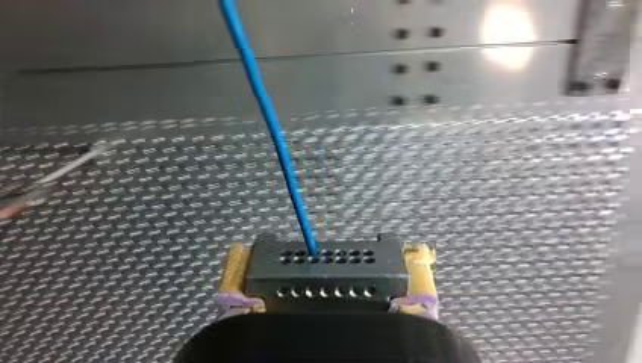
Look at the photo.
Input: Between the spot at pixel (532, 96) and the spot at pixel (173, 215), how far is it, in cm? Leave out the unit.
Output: 38.2
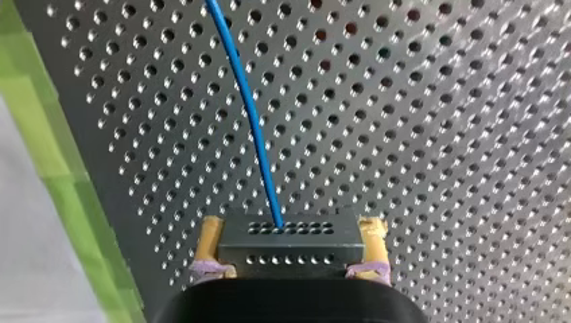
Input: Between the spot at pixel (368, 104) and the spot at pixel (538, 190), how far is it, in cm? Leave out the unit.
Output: 16.0
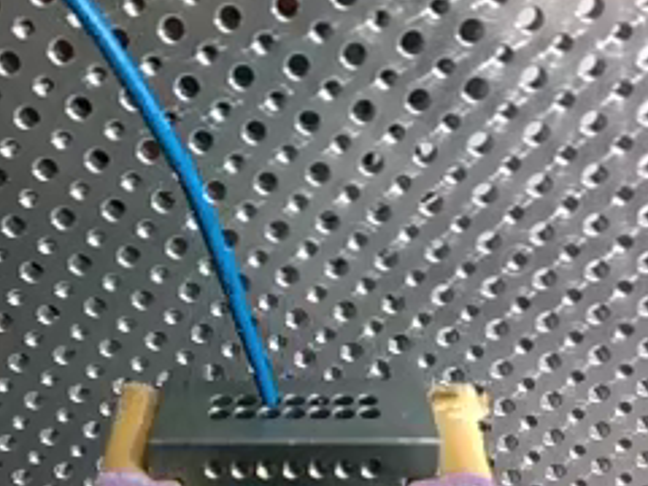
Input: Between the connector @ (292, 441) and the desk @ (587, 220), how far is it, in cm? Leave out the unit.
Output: 23.9
